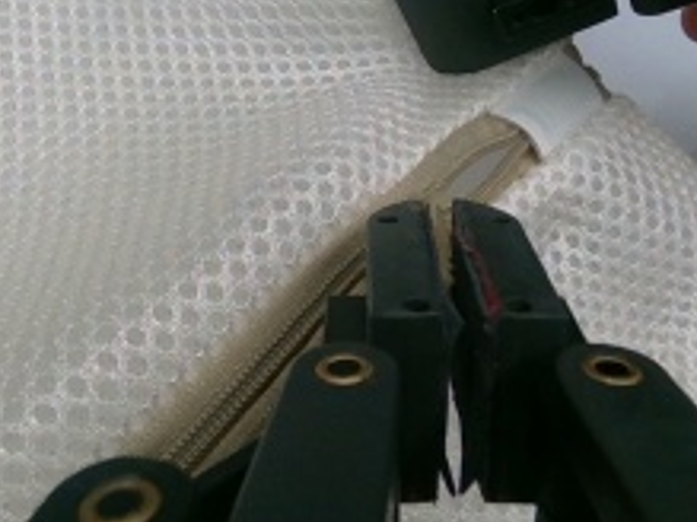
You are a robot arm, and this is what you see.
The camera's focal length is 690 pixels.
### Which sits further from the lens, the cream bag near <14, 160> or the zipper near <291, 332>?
The cream bag

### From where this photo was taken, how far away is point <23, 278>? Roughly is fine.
Approx. 135 millimetres

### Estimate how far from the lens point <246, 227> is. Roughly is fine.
Approx. 118 millimetres

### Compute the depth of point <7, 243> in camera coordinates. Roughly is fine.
Approx. 143 millimetres

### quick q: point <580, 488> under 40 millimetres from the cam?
No

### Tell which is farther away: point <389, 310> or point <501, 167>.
Point <501, 167>

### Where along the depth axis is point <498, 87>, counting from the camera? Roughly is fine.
Approx. 166 millimetres

